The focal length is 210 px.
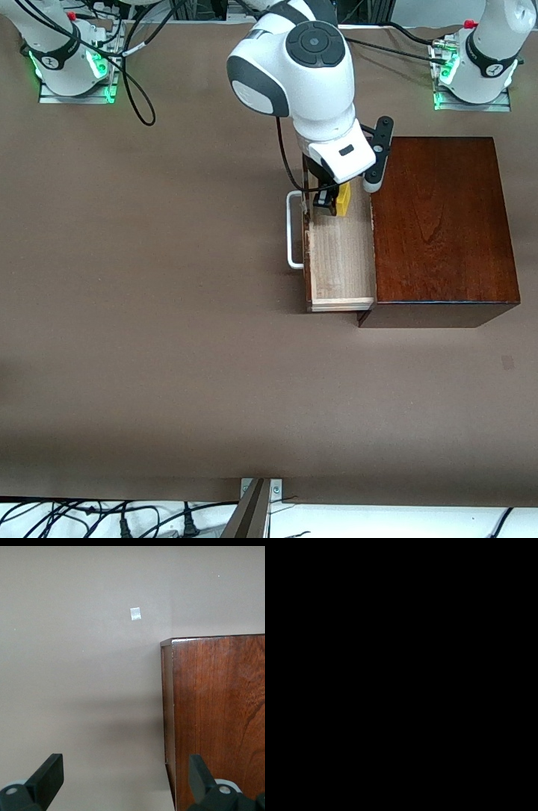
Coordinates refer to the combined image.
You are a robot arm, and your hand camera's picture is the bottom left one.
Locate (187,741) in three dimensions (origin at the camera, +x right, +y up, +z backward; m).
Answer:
(0.098, -0.110, -0.370)

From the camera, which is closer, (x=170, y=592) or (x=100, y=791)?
(x=170, y=592)

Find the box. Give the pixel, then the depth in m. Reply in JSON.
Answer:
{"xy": [243, 711], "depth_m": 0.361}

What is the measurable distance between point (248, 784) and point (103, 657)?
0.426 meters

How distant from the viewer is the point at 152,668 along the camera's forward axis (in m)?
0.566

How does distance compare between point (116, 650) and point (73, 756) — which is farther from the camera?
point (73, 756)

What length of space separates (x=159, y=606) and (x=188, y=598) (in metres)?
0.076

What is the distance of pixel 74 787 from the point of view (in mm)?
614

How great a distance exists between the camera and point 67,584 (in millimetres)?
545

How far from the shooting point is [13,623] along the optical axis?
561 mm

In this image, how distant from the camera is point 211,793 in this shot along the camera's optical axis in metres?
0.103

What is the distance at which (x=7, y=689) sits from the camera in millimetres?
584

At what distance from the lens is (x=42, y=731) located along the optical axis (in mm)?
596

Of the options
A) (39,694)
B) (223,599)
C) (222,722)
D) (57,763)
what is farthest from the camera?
(39,694)

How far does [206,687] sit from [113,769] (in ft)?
1.287

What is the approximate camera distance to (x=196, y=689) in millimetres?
358

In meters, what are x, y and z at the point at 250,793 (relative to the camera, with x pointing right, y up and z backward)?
(0.217, -0.211, -0.381)

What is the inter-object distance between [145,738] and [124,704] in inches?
4.39
